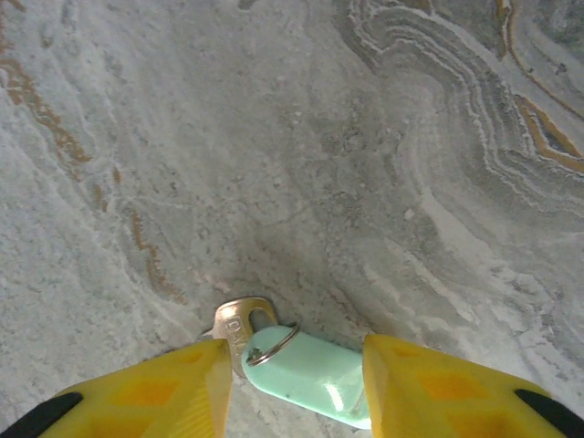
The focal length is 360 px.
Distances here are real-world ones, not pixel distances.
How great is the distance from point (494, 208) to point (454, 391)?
4.8 cm

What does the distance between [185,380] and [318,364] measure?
0.047 meters

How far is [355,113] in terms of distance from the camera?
9.6 centimetres

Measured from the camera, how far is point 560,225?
9.1cm

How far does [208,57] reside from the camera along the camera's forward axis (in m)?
0.101

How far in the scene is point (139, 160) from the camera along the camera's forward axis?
0.109 meters

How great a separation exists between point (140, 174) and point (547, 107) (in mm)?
113

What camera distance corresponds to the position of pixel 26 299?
4.86 inches

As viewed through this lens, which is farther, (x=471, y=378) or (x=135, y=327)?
(x=135, y=327)

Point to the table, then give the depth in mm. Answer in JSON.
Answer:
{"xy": [411, 182], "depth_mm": 96}

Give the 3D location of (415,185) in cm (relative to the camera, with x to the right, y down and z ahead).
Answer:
(3.3, -0.9, 9.6)

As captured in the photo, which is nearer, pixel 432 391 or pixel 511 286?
pixel 432 391

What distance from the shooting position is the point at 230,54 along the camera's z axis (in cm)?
10.0

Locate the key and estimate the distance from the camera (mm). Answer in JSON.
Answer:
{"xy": [315, 376], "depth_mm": 105}

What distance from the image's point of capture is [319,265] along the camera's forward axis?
0.103 meters

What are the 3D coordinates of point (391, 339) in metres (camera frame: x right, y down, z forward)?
(0.024, 0.029, 0.087)

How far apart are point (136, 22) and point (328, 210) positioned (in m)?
0.078

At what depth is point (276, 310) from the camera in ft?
0.353

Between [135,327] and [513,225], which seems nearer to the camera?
[513,225]
